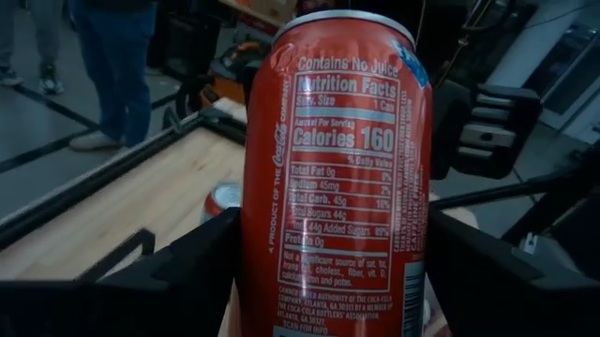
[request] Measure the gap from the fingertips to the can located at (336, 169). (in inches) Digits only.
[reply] 1.5
